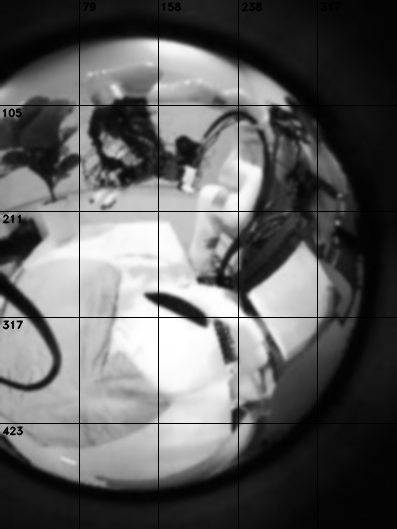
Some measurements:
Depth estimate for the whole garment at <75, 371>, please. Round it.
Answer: 7in
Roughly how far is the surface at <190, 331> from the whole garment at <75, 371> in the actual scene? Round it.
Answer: 11in
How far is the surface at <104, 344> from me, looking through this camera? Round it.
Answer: 9in
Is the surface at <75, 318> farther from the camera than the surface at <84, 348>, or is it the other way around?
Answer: The surface at <75, 318>
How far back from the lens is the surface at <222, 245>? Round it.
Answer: 43in
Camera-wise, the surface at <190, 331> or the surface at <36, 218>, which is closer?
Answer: The surface at <190, 331>
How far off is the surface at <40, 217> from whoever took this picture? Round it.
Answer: 44in
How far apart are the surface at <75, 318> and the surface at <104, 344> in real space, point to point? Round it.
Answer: 5in
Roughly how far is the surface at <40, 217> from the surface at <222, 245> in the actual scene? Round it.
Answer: 77in
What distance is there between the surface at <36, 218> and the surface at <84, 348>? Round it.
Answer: 59in
